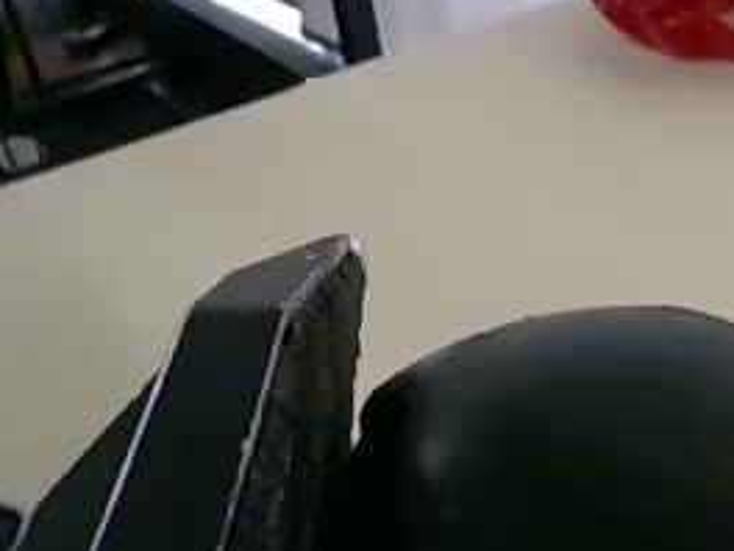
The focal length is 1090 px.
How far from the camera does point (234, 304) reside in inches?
3.15

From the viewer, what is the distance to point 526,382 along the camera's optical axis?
3.00 inches

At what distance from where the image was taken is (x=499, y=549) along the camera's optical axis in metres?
0.068

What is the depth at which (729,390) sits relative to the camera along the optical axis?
7.3 centimetres

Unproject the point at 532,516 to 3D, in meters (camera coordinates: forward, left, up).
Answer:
(0.069, -0.011, -0.015)

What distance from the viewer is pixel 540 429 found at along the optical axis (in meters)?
0.073

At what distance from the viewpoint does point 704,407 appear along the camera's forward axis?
0.236ft

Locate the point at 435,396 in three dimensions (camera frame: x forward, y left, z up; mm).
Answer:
(80, -5, -9)

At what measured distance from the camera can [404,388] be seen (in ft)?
0.277

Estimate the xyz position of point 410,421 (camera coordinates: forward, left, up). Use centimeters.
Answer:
(8.0, -0.3, -1.0)

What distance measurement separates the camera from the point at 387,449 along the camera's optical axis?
0.080 m

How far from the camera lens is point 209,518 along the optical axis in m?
0.064
